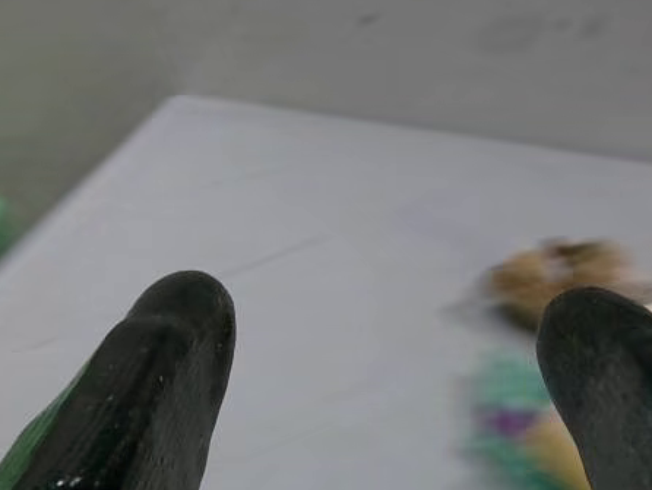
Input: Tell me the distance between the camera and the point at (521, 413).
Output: It's roughly 24.6cm from the lens.
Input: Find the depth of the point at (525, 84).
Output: Its depth is about 89.0cm.
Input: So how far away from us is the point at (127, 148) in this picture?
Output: The point at (127, 148) sits about 56.0cm away.
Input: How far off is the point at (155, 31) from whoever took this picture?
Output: It's 85.9cm away.
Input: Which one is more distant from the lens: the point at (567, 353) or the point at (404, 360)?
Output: The point at (404, 360) is further away.
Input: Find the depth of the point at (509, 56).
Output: The depth is 87.6cm.
